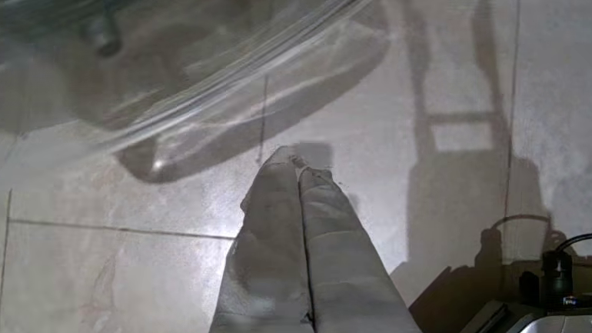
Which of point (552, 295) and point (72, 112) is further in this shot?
point (72, 112)

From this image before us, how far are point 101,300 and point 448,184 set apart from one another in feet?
1.657

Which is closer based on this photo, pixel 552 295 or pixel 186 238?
pixel 552 295

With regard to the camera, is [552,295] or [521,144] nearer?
[552,295]

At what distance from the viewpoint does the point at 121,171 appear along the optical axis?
0.677m

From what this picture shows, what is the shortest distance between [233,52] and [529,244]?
1.597 feet

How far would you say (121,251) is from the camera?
66.6cm

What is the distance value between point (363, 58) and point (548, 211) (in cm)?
33.1

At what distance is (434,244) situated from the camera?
27.60 inches

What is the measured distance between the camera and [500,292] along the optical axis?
70.3cm

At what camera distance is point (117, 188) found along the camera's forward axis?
674 millimetres

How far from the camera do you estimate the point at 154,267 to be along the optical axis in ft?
2.189

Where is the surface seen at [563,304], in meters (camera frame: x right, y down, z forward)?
(0.238, 0.125, 0.462)

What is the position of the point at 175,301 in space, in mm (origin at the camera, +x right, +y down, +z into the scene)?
(-166, 186, 665)

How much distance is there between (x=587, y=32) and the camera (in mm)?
743

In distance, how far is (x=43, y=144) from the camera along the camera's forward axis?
0.671 m

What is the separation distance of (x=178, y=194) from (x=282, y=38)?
26.1 centimetres

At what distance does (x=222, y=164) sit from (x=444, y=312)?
1.198 feet

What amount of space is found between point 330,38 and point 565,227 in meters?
0.416

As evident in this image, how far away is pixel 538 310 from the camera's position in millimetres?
447

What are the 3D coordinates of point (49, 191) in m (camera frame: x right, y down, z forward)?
(-0.342, 0.035, 0.666)
